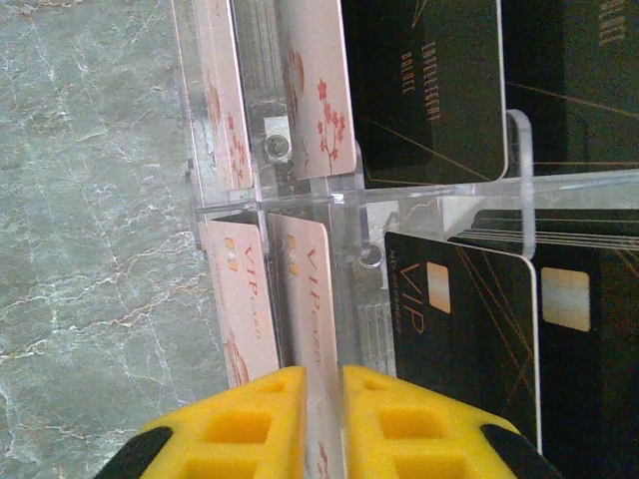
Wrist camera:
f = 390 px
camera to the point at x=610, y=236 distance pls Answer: roughly 6.6 cm
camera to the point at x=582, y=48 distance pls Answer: roughly 6.6 cm
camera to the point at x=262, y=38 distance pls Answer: roughly 14.5 cm
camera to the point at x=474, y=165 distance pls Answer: roughly 7.0 cm
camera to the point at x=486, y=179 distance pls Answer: roughly 6.9 cm
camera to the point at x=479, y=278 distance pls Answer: roughly 7.6 cm
